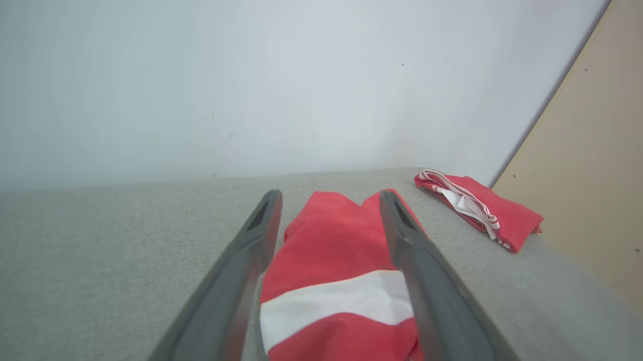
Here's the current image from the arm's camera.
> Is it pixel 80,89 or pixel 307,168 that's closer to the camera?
Pixel 80,89.
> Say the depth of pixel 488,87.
65.1 cm.
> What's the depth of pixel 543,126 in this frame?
76.6 cm.
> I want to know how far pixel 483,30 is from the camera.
54.5 cm.
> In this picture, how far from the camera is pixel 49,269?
16.6 cm.
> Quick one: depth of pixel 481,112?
69.8 cm.
